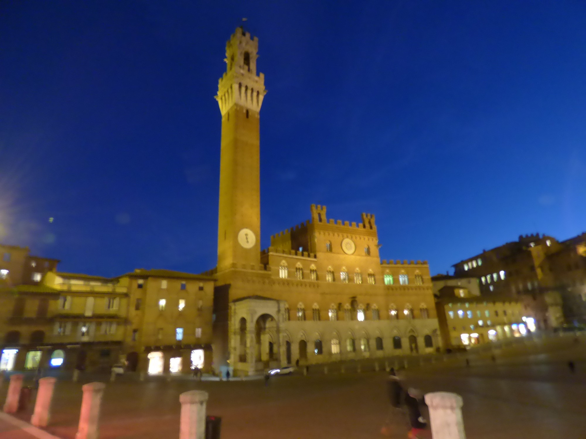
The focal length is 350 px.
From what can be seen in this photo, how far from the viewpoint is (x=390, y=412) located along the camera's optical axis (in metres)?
10.6

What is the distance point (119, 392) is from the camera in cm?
1939

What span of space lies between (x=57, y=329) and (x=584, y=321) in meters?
80.1

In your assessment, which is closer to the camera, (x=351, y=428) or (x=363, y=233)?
(x=351, y=428)

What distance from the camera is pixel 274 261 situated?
43625mm

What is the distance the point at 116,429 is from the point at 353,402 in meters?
9.49

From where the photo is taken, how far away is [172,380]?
26188mm

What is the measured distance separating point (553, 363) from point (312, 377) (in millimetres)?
20335

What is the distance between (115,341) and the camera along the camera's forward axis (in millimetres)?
34062

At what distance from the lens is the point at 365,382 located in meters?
22.6

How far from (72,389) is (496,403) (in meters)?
22.1

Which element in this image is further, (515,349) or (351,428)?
(515,349)

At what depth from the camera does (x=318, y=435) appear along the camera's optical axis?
1030 centimetres

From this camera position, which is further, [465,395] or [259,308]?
[259,308]

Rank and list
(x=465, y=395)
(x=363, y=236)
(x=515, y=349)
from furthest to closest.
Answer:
(x=363, y=236) → (x=515, y=349) → (x=465, y=395)

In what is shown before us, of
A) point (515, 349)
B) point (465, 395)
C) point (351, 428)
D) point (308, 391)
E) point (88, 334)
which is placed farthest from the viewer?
point (515, 349)

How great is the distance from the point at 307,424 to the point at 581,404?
35.9 feet

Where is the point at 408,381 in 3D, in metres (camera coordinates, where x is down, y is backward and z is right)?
(10.57, -22.69, 7.57)

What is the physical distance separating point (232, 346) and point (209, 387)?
48.4 ft

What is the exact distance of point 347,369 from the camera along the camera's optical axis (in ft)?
115

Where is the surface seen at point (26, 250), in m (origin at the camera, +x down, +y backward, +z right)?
(4.36, -48.56, -37.26)

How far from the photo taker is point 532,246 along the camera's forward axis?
74.4 meters

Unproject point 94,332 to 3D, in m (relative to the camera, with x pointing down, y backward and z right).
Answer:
(11.06, -33.84, -19.37)
